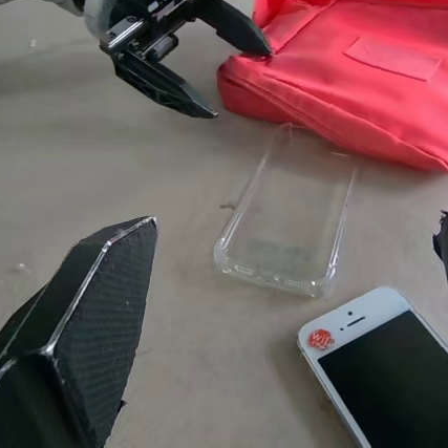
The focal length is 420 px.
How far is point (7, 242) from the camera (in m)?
0.227
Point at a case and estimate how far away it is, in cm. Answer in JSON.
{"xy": [278, 242], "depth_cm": 22.7}
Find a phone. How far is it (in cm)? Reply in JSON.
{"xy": [379, 348], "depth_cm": 17.6}
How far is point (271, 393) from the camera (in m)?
0.170
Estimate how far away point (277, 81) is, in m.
0.278
